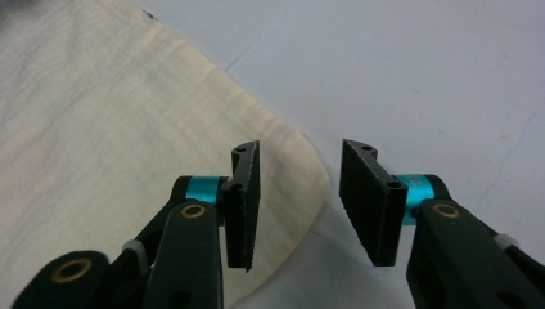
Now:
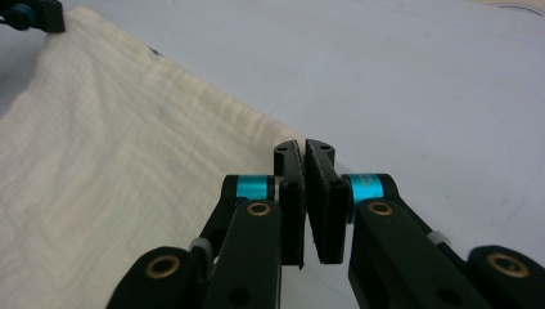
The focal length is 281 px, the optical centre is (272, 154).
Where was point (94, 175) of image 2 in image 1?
[43, 131]
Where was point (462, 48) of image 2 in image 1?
out of view
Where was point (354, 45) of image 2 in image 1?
out of view
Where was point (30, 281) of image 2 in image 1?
out of view
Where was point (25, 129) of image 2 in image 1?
out of view
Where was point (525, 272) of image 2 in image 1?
on the gripper
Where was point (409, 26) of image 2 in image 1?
out of view
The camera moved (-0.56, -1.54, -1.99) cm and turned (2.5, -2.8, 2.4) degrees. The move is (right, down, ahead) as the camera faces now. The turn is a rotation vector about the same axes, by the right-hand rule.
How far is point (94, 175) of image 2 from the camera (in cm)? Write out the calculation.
Match in image 1: (43, 131)
Lens distortion: small
With the camera's turn undone = (43, 131) rotated by (-2.5, 2.8, -2.4) degrees = (65, 153)
Parallax in x = 65 − 94 = -29 px
Pixels from centre = 65 − 272 = -207 px
Depth = (focal length × move right − pixels from centre × move ahead) / parallax = (281 × (-0.56) − (-207) × (-1.99)) / (-29) = (-157.36 − 411.93) / (-29) = -569.29 / (-29) = 19.6 cm
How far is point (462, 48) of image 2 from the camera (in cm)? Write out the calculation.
Match in image 1: out of view, so can't triangulate
Estimated depth ≈ 17.0 cm
